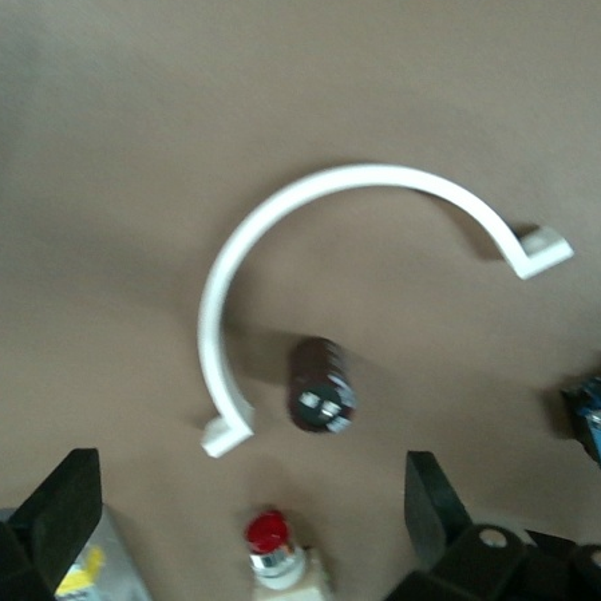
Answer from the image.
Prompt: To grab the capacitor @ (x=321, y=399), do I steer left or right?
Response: right

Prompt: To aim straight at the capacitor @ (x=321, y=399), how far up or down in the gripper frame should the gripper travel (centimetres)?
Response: up 0.8 cm

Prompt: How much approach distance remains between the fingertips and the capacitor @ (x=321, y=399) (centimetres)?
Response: 5.9 cm

